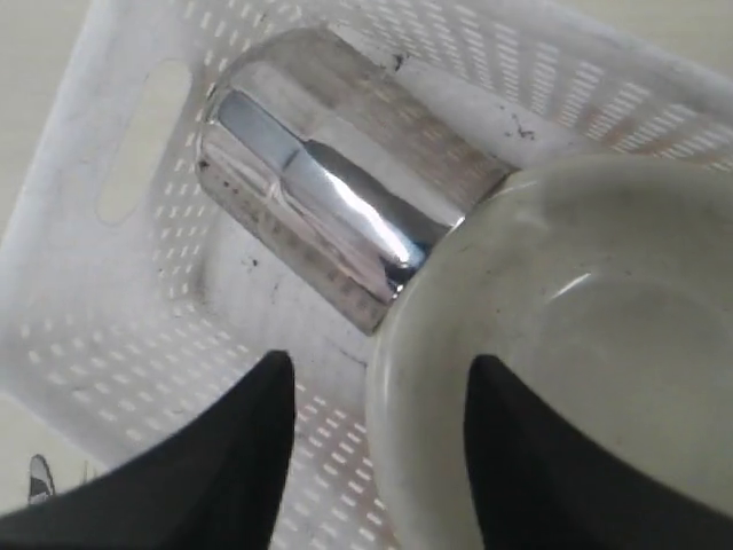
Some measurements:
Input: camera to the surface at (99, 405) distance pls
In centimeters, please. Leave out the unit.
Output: 16.0
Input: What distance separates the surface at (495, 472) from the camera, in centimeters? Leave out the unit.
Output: 9.6
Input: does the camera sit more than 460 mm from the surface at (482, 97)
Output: No
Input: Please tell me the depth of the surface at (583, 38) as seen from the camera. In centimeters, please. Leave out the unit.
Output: 11.6
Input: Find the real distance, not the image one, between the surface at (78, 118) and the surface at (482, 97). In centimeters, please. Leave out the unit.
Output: 13.0
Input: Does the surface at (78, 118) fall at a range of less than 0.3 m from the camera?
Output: Yes
